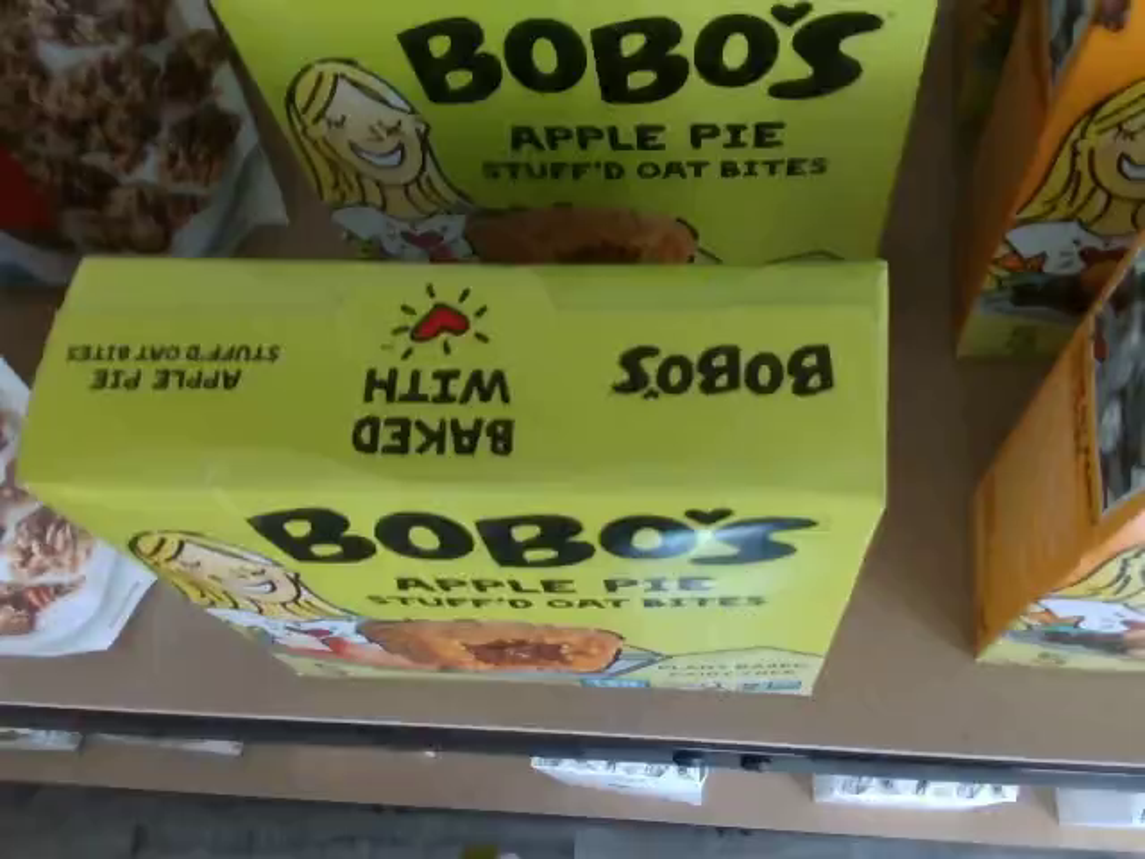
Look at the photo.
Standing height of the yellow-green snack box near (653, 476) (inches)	6.1
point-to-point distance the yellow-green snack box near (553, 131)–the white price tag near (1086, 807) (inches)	29.5
